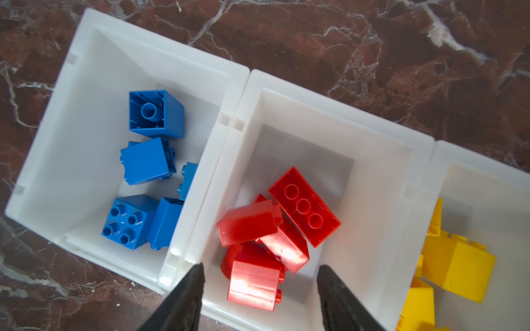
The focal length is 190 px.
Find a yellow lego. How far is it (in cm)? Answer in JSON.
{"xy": [459, 263], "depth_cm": 15.1}
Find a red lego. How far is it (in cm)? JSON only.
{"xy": [315, 221], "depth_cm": 16.9}
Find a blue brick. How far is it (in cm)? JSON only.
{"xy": [133, 210], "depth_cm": 15.8}
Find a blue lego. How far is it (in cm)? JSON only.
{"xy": [155, 109], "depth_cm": 15.9}
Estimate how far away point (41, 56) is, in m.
0.213
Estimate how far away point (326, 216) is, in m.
0.169
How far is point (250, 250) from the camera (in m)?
0.172
